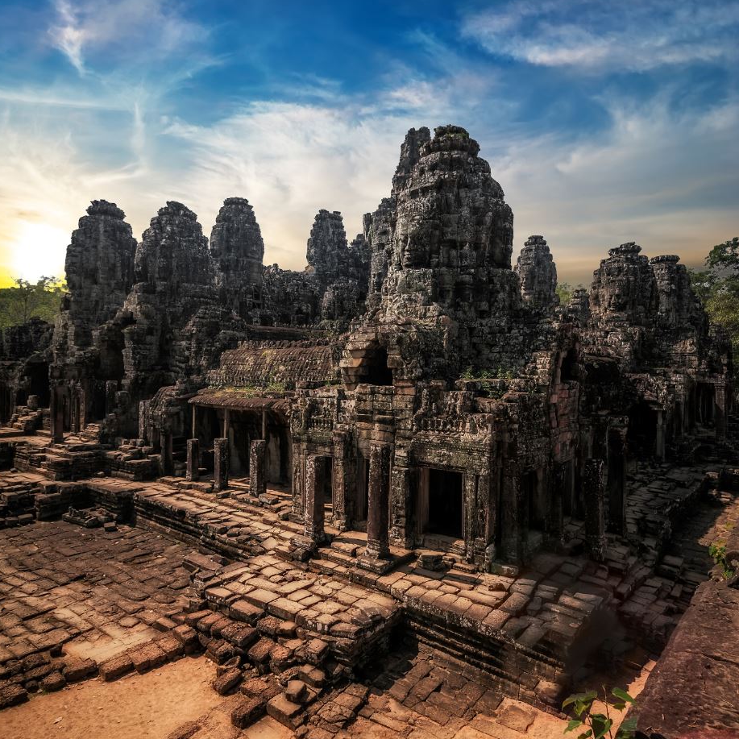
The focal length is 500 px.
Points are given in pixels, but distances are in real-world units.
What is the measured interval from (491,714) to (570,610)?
88.0 inches

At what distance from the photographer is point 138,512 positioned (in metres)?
15.7

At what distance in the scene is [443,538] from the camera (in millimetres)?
10762

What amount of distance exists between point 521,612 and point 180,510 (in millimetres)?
9951

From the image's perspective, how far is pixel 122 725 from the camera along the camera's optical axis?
684 centimetres

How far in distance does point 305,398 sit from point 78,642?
6874 millimetres

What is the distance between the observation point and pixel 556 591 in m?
9.03

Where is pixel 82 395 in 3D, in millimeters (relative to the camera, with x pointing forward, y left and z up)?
(23000, 13218, -1181)

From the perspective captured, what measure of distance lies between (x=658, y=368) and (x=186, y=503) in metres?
22.9

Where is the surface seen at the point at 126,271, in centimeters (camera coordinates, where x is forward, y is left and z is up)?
(3957, 1922, 774)

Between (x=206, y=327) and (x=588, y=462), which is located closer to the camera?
(x=588, y=462)

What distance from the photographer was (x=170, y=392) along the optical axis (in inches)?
741

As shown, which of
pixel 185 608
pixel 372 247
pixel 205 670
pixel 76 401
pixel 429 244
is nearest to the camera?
pixel 205 670

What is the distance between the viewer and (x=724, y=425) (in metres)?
24.4

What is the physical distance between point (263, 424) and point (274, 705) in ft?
30.8

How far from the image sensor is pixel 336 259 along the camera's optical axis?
53816 mm

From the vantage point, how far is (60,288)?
208 feet

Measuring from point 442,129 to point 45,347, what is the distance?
30.7 m

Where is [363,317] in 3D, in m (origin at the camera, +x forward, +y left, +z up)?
(18.74, 0.21, 1.97)

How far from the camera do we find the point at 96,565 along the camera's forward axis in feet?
40.2

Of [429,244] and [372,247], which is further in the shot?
[372,247]

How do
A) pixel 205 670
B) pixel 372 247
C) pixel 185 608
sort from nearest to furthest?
pixel 205 670 < pixel 185 608 < pixel 372 247
